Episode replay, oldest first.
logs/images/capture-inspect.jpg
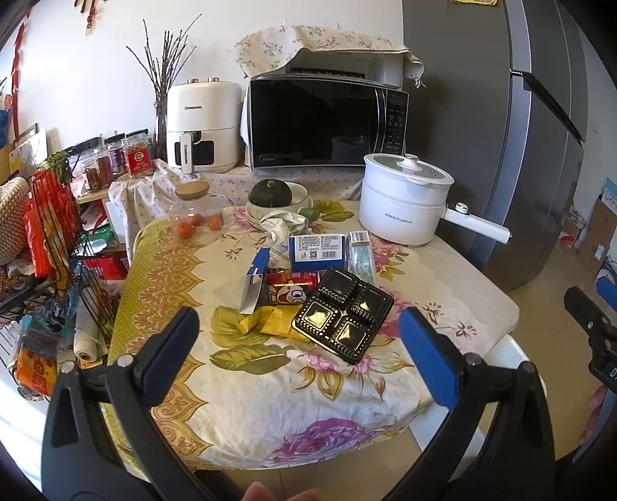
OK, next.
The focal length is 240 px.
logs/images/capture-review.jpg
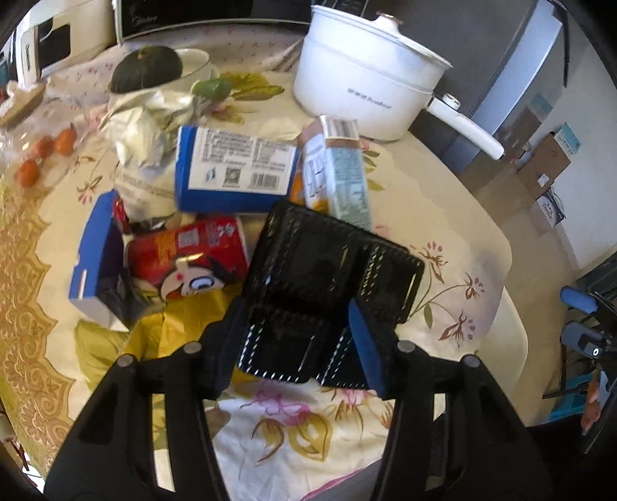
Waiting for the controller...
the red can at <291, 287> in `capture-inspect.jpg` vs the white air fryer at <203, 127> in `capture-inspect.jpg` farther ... white air fryer
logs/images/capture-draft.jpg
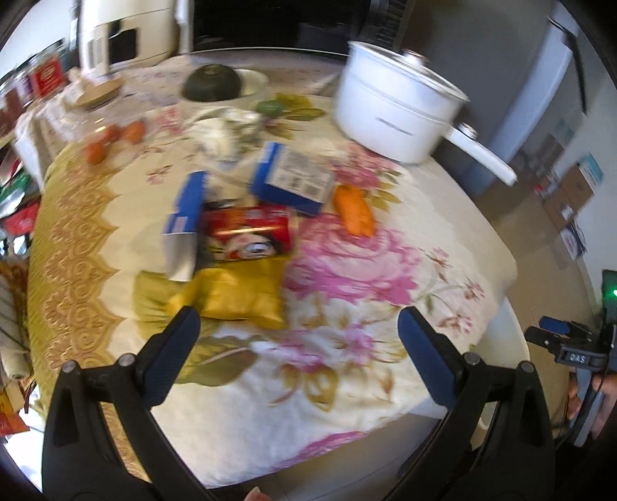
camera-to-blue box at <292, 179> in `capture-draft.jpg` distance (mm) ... 231
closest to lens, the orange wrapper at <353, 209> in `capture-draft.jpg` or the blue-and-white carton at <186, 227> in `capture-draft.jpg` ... blue-and-white carton
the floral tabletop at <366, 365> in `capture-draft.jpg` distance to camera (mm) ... 202
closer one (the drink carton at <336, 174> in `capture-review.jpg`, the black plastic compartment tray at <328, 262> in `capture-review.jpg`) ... black plastic compartment tray
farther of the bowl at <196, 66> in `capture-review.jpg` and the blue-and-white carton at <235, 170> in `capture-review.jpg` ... bowl
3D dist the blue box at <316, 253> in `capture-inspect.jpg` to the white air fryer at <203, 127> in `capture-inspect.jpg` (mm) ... 493
